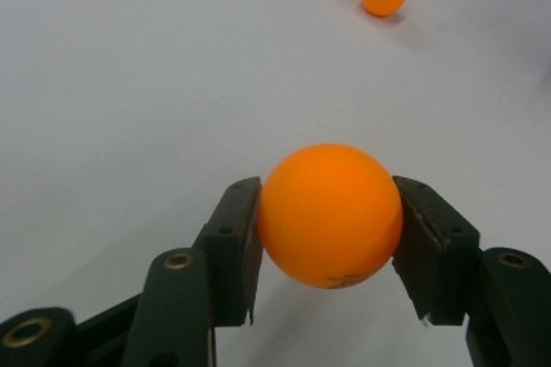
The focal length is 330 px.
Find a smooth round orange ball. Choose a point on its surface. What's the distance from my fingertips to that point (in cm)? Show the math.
Where the fingertips would meet: pixel (322, 205), depth ≈ 11.4 cm
Smooth round orange ball: pixel (331, 202), depth ≈ 6.8 cm
Ahead = object depth - fingertip depth = 6.8 - 11.4 = -4.6 cm
Right of the fingertips ≈ -0.2 cm
Down from the fingertips ≈ -0.4 cm
Distance = √(ahead² + right² + down²) = √((-4.6)² + (-0.2)² + (-0.4)²) = 4.6 cm
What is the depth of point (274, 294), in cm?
14.6
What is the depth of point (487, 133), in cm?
22.9
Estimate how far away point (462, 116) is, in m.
0.234
